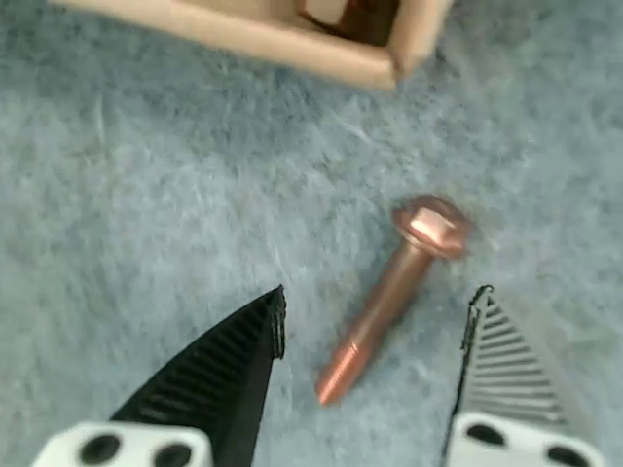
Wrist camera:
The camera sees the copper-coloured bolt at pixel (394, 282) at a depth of 0.13 metres.
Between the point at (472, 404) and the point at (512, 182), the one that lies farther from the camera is the point at (512, 182).
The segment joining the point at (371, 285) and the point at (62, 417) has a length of 0.13 metres.
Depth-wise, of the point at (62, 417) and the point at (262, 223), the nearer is the point at (262, 223).
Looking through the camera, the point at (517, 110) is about 0.11 metres away.
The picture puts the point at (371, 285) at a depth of 0.13 metres.
